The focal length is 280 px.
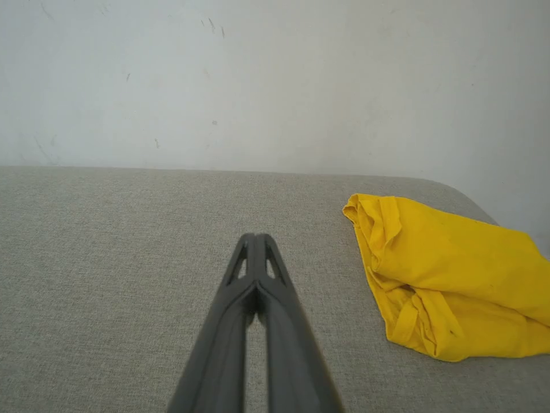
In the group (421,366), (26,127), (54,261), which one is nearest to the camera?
(421,366)

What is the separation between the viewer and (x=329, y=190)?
41.8 cm

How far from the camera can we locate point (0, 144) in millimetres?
581

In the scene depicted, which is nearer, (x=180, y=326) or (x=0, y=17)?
(x=180, y=326)

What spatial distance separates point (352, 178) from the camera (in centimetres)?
46.3

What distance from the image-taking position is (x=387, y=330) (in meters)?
0.23

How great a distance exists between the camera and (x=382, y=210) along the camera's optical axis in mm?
328

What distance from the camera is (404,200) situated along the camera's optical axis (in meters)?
0.34

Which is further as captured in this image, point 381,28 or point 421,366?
point 381,28

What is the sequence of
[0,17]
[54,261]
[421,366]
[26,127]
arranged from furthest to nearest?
[26,127] > [0,17] > [54,261] > [421,366]

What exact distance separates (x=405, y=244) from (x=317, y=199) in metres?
0.14

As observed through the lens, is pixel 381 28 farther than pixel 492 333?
Yes

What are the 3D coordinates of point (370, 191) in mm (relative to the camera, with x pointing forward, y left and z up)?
(427, -140, 22)

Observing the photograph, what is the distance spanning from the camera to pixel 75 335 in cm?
20.9

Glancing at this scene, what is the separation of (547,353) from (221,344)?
0.31 metres

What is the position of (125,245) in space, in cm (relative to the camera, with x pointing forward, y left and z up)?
(28.8, 15.8, -4.2)

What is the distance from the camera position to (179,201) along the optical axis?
36.3 centimetres

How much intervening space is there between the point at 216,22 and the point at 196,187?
0.28m

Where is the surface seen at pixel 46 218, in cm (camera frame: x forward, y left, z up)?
(31.5, 27.3, -1.5)

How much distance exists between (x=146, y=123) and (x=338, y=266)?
1.556 feet

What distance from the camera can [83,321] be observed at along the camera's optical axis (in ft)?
0.71

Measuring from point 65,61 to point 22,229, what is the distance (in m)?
0.36

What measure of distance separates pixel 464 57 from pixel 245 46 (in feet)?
1.23
